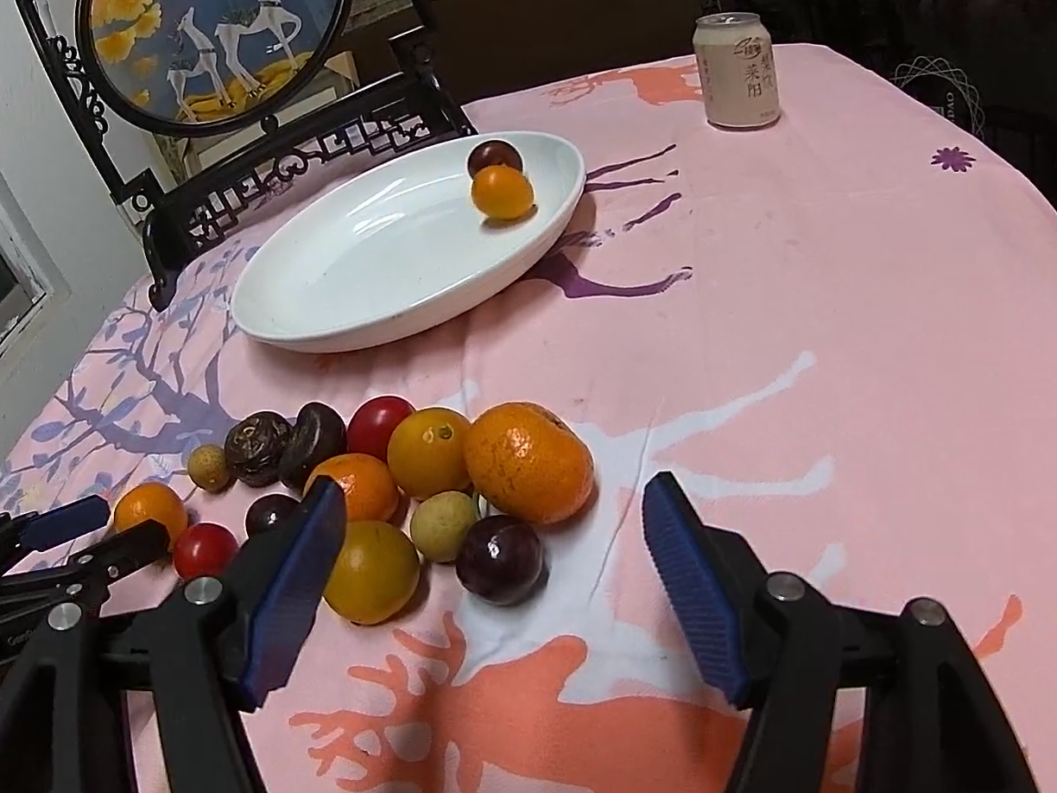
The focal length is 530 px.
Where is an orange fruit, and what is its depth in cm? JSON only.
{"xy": [527, 462], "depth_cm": 16.1}
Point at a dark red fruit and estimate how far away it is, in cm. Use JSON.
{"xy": [503, 552], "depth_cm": 15.3}
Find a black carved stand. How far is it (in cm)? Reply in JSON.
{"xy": [407, 111], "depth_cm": 52.3}
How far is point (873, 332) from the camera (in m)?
0.19
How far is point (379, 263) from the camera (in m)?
0.36
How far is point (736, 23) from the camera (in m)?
0.32
